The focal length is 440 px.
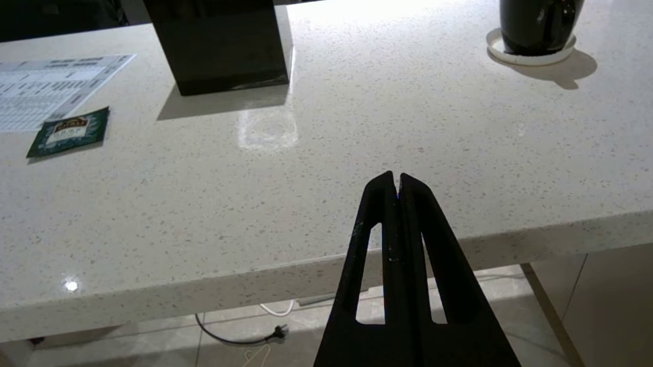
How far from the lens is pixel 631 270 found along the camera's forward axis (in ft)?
2.458

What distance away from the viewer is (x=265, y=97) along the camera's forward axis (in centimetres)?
52.6

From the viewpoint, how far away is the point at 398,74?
0.530 meters

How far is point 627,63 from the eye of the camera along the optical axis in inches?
19.04

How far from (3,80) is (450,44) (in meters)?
0.632

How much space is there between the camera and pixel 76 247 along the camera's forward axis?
0.364 metres

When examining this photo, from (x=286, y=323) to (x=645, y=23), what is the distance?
1072mm

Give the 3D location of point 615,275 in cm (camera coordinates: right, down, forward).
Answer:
(55.8, 17.8, 80.2)

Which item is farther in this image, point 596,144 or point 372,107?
point 372,107

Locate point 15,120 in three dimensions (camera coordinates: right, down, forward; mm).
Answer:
(-373, -74, 565)

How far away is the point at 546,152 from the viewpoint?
0.377 metres

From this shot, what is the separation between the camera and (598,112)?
0.415 meters

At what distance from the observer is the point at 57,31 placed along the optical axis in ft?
3.056

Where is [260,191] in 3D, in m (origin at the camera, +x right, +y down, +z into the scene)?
(-0.056, 0.008, 0.387)

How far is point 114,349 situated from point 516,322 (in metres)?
1.151

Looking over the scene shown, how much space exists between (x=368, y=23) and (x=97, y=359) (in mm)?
1202

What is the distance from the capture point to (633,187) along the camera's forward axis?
12.98 inches

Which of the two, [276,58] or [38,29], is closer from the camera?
[276,58]

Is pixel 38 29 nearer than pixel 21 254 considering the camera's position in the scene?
No

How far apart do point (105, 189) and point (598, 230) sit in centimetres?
42.1

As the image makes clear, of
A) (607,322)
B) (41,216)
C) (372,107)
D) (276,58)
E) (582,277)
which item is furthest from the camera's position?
(582,277)

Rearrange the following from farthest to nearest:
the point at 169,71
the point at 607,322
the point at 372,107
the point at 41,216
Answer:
the point at 607,322 → the point at 169,71 → the point at 372,107 → the point at 41,216

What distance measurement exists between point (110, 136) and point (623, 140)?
1.685 feet
